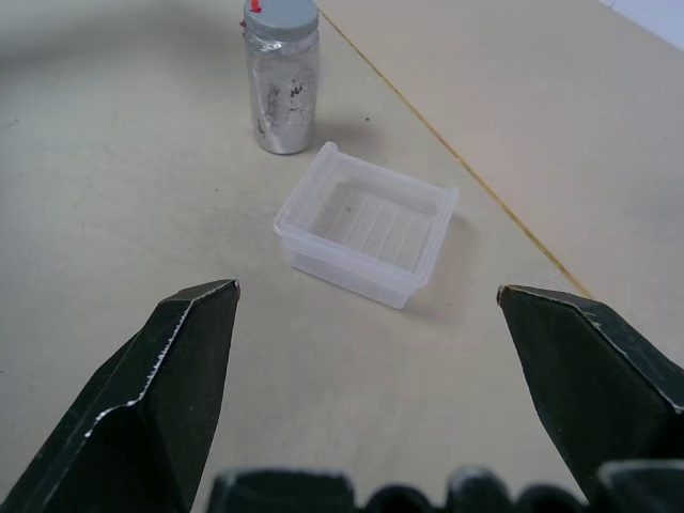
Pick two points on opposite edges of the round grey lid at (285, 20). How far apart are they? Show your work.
Physical size ~ 4.8 cm
Endpoints: (245, 20), (317, 20)
Apparent size = 317 - 245 = 72 px
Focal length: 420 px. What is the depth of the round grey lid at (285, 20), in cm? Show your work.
Distance = focal length * physical size / apparent size = 420 * 4.8 / 72 = 28.0 cm
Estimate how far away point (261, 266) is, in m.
0.292
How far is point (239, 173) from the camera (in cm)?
34.1
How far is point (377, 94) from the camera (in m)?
0.418
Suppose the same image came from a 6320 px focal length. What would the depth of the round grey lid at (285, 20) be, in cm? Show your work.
Distance = focal length * physical size / apparent size = 6320 * 4.8 / 72 = 421.3 cm
